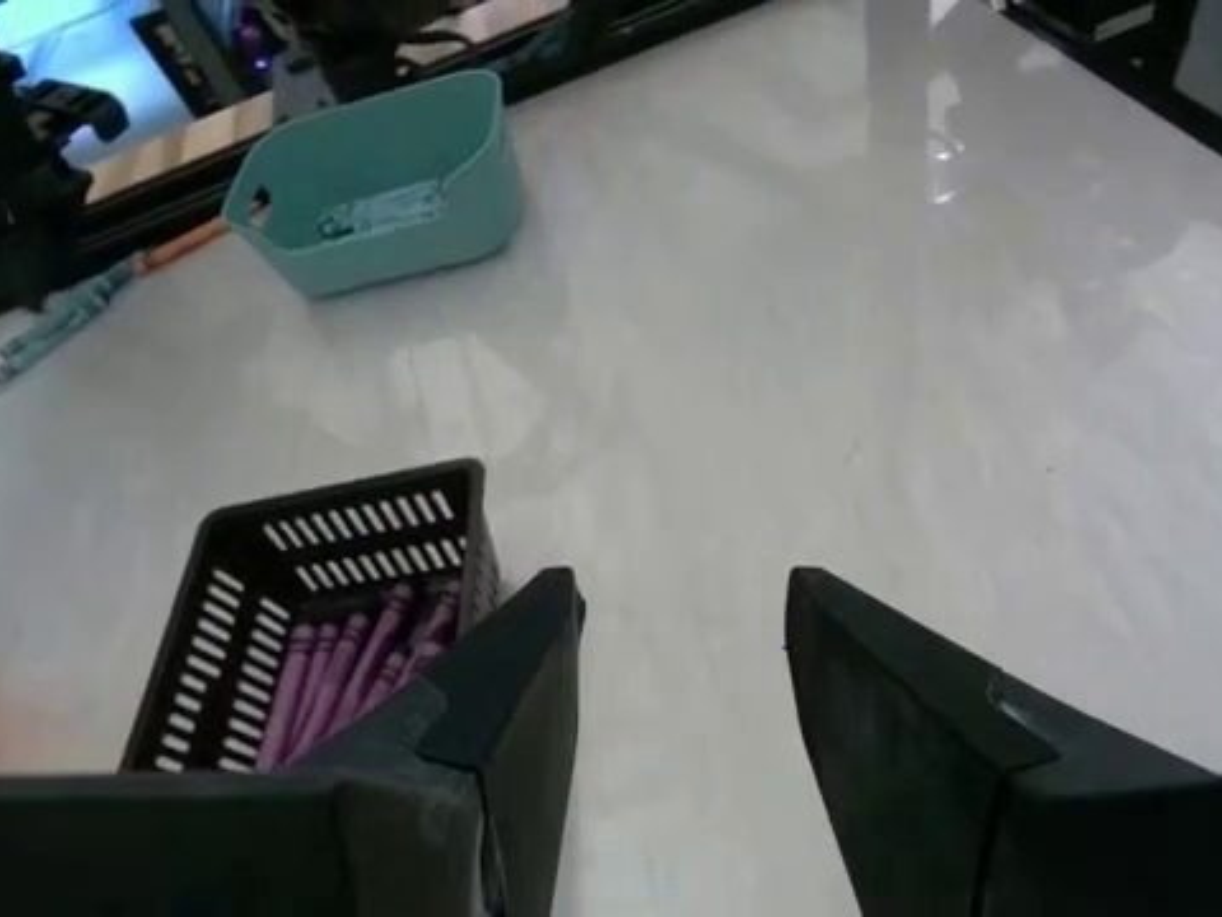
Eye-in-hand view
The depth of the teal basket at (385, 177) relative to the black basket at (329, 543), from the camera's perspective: farther.
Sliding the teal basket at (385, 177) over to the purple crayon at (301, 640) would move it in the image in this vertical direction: down.
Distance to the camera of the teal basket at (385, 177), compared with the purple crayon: farther.
